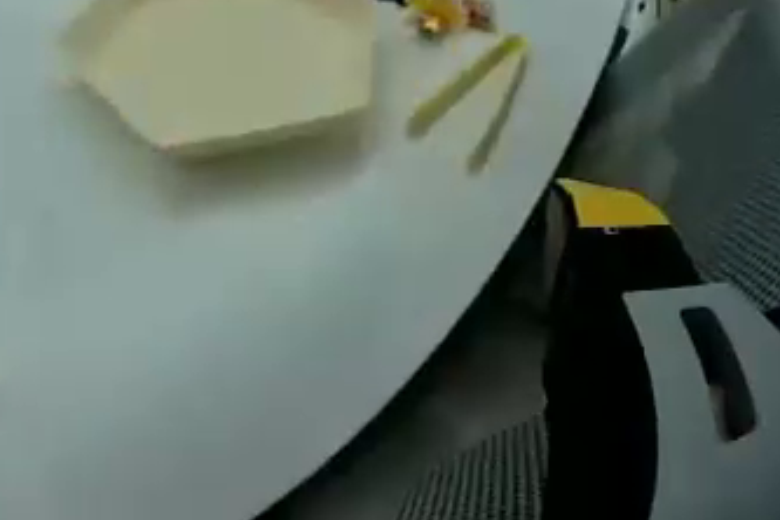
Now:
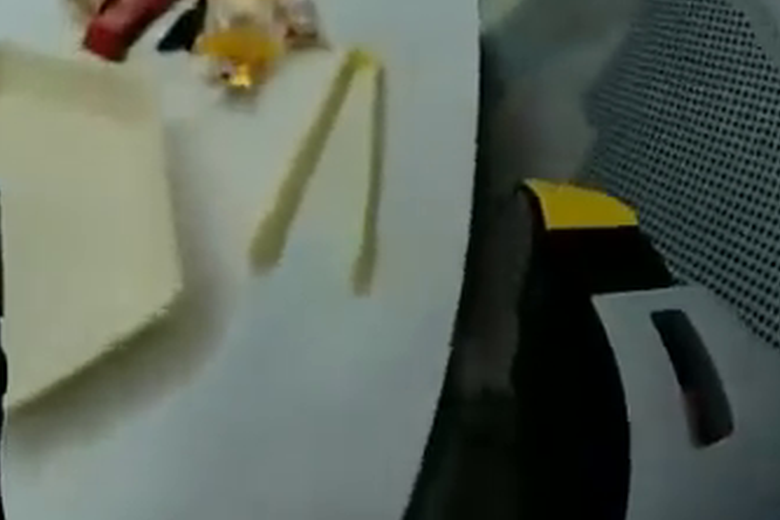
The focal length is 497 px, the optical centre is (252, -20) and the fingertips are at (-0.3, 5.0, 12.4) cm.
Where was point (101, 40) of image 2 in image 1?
out of view
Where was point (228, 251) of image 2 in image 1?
[391, 119]
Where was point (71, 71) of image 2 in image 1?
out of view
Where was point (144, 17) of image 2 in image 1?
out of view
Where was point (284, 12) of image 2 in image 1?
[471, 2]
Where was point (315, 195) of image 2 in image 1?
[460, 109]
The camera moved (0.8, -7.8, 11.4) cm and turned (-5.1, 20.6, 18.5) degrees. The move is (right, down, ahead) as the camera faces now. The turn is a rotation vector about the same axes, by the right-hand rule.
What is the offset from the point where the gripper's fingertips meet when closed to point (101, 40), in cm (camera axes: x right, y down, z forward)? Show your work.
Same point in image 1: out of view, so can't triangulate
Depth by eye ≈ 31.4 cm
Right of the camera ≈ -9.9 cm
Down from the camera ≈ 4.0 cm
Offset = (right, down, depth) - fingertips = (-9.9, 4.0, 31.4) - (-0.3, 5.0, 12.4) = (-9.6, -1.0, 19.0) cm
Between the fingers? no
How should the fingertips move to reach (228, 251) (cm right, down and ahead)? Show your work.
Same point in image 1: (391, 119)
Lens distortion: too large to triangulate
Depth by eye ≈ 20.3 cm
Right of the camera ≈ -1.1 cm
Down from the camera ≈ 12.4 cm
Offset = (right, down, depth) - fingertips = (-1.1, 12.4, 20.3) - (-0.3, 5.0, 12.4) = (-0.8, 7.4, 7.9) cm
Between the fingers? no
